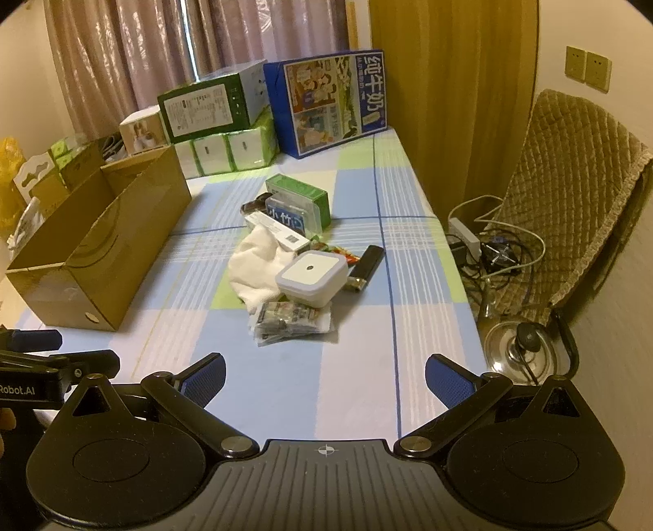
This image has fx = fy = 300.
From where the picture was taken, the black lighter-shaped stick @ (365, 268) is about 0.386 m away.
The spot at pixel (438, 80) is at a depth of 0.662 m.
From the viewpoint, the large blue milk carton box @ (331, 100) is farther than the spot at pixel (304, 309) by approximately 0.275 m.
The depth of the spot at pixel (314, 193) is 0.428 m.
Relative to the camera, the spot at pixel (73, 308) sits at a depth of 0.317 m.
